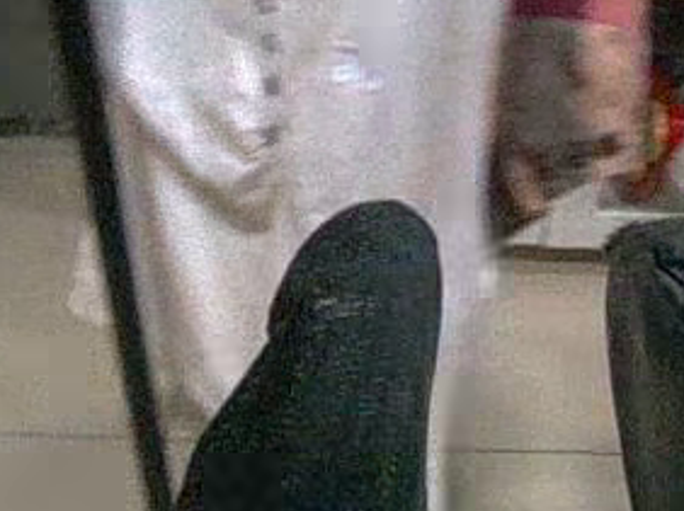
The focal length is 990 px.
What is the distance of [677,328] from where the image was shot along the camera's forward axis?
7.4 cm

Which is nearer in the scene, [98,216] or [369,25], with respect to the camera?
[369,25]

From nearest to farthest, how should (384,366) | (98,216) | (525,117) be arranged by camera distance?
(384,366) → (525,117) → (98,216)

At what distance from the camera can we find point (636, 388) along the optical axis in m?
0.081

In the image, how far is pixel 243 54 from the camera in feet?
1.761

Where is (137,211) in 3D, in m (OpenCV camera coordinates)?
(-0.131, -0.029, 0.655)

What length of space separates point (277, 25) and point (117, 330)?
0.241 m

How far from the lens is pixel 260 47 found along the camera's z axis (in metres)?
0.522

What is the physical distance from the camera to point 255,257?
0.637m

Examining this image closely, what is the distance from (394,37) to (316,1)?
0.045 m

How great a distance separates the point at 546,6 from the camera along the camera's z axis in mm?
388

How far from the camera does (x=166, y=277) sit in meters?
0.685

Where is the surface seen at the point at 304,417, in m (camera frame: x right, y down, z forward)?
(-0.002, 0.011, 0.068)

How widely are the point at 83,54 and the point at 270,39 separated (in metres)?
0.103

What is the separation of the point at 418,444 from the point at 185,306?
63.6 cm

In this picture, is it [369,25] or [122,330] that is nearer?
[369,25]

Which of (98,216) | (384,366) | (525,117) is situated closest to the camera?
(384,366)

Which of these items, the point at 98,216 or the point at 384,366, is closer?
the point at 384,366

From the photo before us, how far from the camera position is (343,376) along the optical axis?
2.76 inches

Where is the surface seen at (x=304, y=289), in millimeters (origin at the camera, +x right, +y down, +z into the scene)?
(-3, 3, 85)

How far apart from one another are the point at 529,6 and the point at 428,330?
339 mm

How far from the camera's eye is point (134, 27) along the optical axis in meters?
0.561

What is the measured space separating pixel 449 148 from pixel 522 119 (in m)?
0.052
